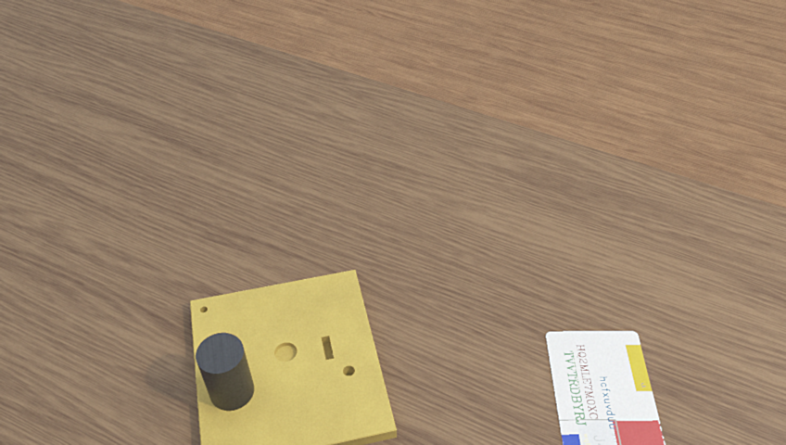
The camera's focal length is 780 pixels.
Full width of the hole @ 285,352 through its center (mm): 13
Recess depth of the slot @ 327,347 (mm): 7
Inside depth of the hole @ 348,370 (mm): 8
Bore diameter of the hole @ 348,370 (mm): 7
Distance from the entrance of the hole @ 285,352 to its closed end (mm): 4
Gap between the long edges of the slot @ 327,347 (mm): 5
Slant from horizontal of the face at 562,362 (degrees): 0
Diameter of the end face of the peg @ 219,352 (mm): 25
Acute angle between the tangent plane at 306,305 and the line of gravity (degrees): 90
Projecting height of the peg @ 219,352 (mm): 39
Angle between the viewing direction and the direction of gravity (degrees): 42
